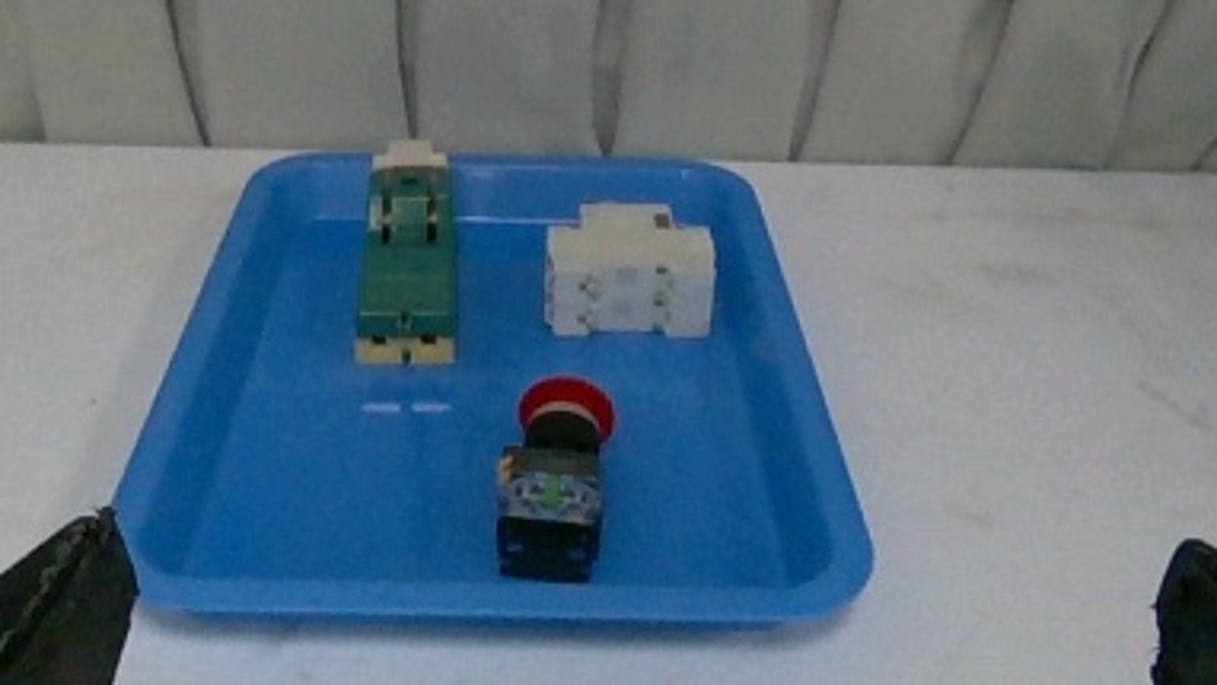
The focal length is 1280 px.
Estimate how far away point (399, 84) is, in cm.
72.3
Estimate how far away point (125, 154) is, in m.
0.75
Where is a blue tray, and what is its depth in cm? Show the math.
Pixel: (301, 479)
Edge pixels: (162, 386), (821, 393)
Size in the image = √((821 - 162)² + (393 - 386)²) = 659 px
True size ≈ 25.9 cm
Distance = focal length · true size / size in the image = 1280 · 25.9 / 659 = 50.3 cm
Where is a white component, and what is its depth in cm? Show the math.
Pixel: (626, 272)
Edge pixels: (549, 267), (715, 272)
Size in the image = √((715 - 549)² + (272 - 267)²) = 166 px
True size ≈ 7.5 cm
Distance = focal length · true size / size in the image = 1280 · 7.5 / 166 = 57.8 cm
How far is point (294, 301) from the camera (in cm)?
61.2
